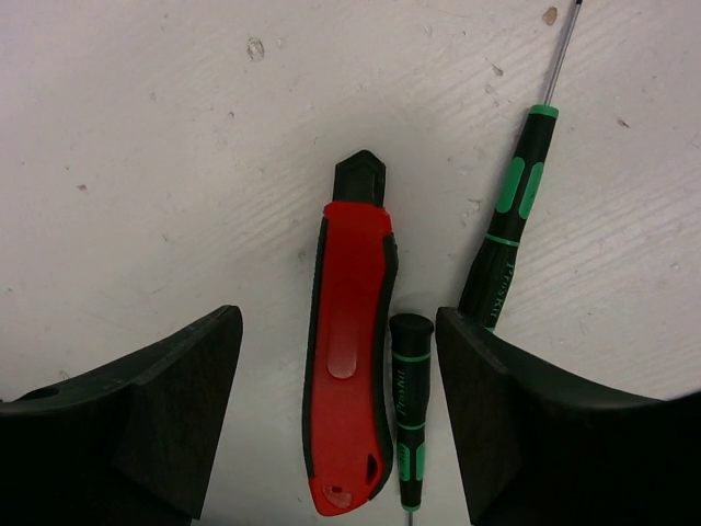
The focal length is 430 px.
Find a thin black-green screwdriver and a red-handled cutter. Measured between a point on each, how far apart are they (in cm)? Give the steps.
Thin black-green screwdriver: pixel (490, 276), depth ≈ 15.7 cm
Red-handled cutter: pixel (346, 438), depth ≈ 17.4 cm
Difference across the image ≈ 8.5 cm
Depth difference = 17.4 - 15.7 = 1.7 cm
Total distance = √(difference across the image² + depth difference²) = √(8.5² + 1.7²) = 8.7 cm
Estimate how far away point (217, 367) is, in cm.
12.5
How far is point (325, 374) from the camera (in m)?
0.165
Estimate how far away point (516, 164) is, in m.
0.151
